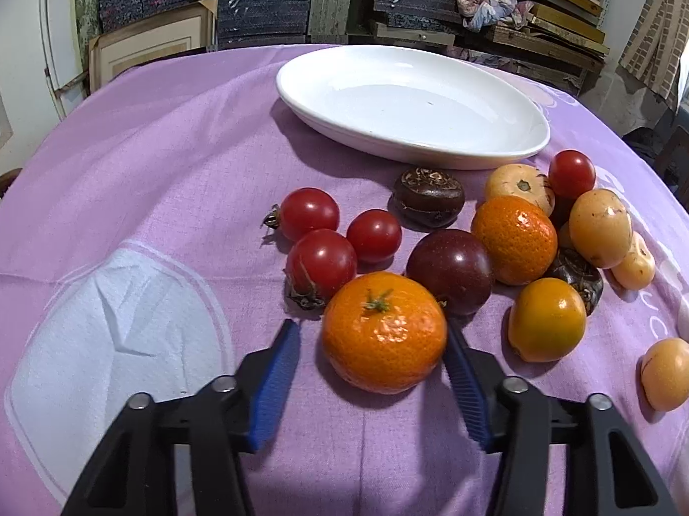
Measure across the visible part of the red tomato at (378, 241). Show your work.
Physical span ≈ 2.5 cm
Edge pixels: (362, 212), (388, 258)
Span in the image = √((388 − 362)² + (258 − 212)²) = 53 px
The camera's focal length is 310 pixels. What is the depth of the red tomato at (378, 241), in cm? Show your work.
Distance from the camera = focal length × physical span ÷ span in the image = 310 × 2.5 ÷ 53 = 14.6 cm
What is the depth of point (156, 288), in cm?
12.9
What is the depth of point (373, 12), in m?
1.05
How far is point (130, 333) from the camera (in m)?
0.11
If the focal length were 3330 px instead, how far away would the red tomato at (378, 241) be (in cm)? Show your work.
Distance from the camera = focal length × physical span ÷ span in the image = 3330 × 2.5 ÷ 53 = 157.1 cm
